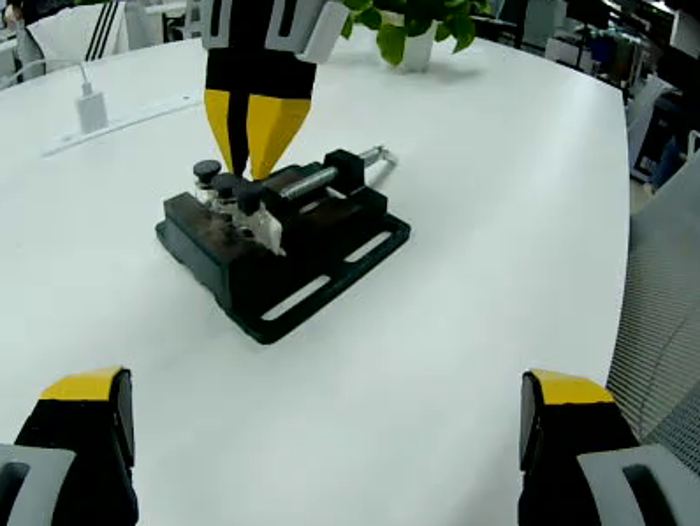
camera range to the vise at <315, 259> = 9.6 inches
depth reading for the potted plant at <421, 0> = 23.5 inches
farther from viewpoint the vial at <220, 183> vs pixel <46, 51> = pixel <46, 51>
pixel <563, 76> vs pixel <104, 32> nearer camera = pixel <104, 32>
pixel <87, 363> depth (from camera) = 6.6 inches
camera depth of pixel <602, 183> = 16.7 inches
proximity winner pixel <157, 51> vs pixel <340, 340> = pixel <340, 340>
real distance the vial at <220, 183> to the potted plant at <421, 0> = 25.7 inches
